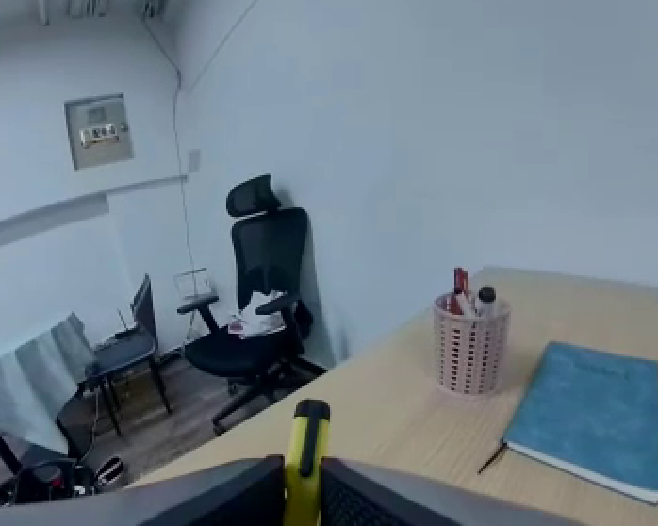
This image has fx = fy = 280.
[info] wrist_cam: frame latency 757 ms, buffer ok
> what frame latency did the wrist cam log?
757 ms
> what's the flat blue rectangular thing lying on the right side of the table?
it looks like a notebook with a blue cover.
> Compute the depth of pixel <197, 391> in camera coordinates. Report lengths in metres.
1.55
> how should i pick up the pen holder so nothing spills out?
keep it upright, grip the sides gently
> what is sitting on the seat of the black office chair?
there's some crumpled white paper or plastic on the seat.
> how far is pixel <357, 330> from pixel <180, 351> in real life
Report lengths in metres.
1.64
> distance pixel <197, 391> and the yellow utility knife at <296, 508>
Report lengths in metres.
1.82
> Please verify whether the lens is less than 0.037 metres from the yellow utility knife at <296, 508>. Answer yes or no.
no
